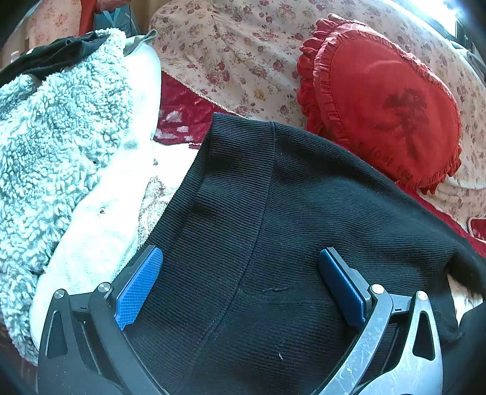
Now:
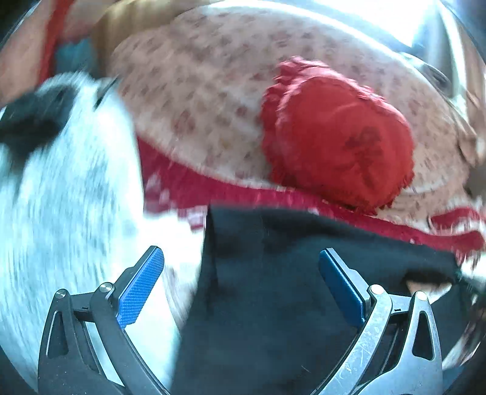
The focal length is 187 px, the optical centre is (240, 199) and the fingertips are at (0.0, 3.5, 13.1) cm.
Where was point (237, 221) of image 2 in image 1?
[244, 129]
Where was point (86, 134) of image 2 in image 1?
[110, 64]
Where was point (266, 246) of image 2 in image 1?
[277, 169]
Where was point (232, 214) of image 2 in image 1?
[238, 121]
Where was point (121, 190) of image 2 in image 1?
[135, 111]
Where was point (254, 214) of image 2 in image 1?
[268, 127]
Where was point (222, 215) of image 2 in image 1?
[226, 119]
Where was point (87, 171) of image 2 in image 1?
[104, 91]
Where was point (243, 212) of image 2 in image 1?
[254, 123]
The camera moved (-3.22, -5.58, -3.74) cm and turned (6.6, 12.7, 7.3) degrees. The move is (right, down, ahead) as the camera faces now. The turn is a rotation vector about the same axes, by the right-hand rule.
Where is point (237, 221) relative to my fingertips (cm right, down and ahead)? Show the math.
In image 1: (244, 129)
Lens distortion: small
With the camera's turn undone = (244, 129) rotated by (-6.6, -12.7, -7.3) degrees = (195, 154)
Disparity in y = 154 - 221 = -67 px
Pixels from centre = 154 - 199 = -45 px
Depth = (focal length · move down - pixels from centre · move ahead) / disparity = (187 · (-5.58) - (-45) · (-3.74)) / (-67) = (-1043.46 - 168.3) / (-67) = -1211.76 / (-67) = 18.1 cm
Right of the camera = (x - centre x) · depth / focal length = (237 - 240) · 18.1 / 187 = -0.3 cm
Down from the camera = (y - centre y) · depth / focal length = (221 - 199) · 18.1 / 187 = 2.1 cm
Offset = (right, down, depth) - fingertips = (-0.3, 2.1, 18.1) - (0.0, 3.5, 13.1) = (-0.3, -1.4, 5.0) cm
Is that point where the fingertips would close? no
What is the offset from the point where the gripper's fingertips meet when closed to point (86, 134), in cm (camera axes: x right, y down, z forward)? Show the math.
In image 1: (110, 64)
Lens distortion: too large to triangulate
Depth by eye ≈ 17.1 cm
Right of the camera ≈ -20.1 cm
Down from the camera ≈ -8.5 cm
Offset = (right, down, depth) - fingertips = (-20.1, -8.5, 17.1) - (0.0, 3.5, 13.1) = (-20.1, -12.0, 4.0) cm
Is that point where the fingertips would close? no
